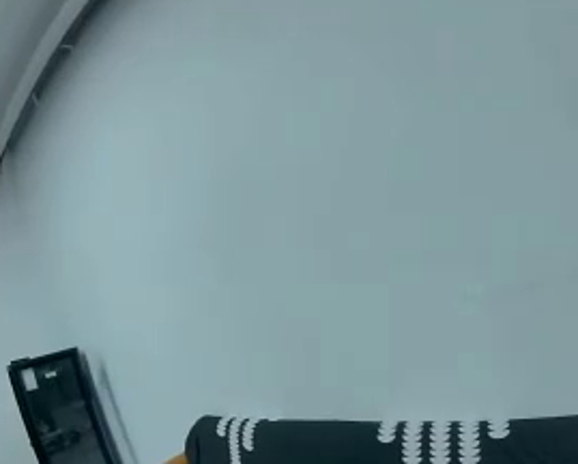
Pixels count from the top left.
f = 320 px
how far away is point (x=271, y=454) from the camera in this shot 81.4 centimetres.
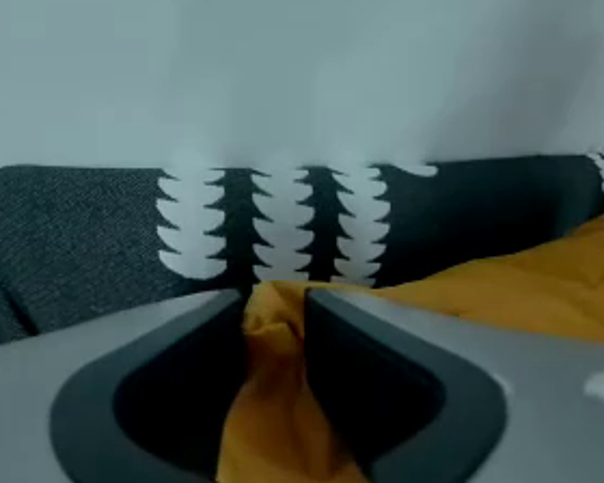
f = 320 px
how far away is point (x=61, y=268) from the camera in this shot 22.9 centimetres.
